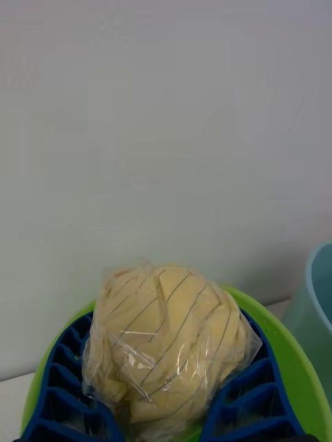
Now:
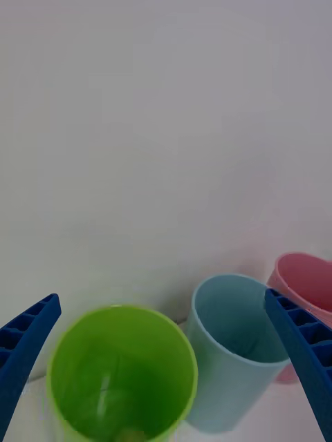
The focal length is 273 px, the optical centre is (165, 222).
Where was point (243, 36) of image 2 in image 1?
out of view
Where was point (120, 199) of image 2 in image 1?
[179, 106]
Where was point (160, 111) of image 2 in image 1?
out of view
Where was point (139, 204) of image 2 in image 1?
[211, 116]
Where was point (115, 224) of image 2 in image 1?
[173, 151]
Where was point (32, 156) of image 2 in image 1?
[17, 11]
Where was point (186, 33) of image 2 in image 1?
out of view
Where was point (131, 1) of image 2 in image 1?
out of view
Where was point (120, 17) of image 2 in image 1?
out of view
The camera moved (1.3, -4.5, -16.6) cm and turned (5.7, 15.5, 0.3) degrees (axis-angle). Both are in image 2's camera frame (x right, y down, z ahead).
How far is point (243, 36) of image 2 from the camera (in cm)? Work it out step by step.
Same point in image 1: out of view, so can't triangulate
Estimated depth ≈ 38.3 cm
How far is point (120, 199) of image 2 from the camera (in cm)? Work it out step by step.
Same point in image 1: (179, 106)
Lens distortion: small
With the camera's turn undone = (179, 106) rotated by (-5.7, -15.5, -0.3) degrees = (104, 135)
Parallax in y = 135 - 199 = -64 px
Pixels from centre = 135 - 222 = -87 px
Depth = (focal length × move down - pixels from centre × move ahead) / parallax = (273 × (-4.5) - (-87) × (-16.6)) / (-64) = (-1228.5 - 1444.2) / (-64) = -2672.7 / (-64) = 41.8 cm
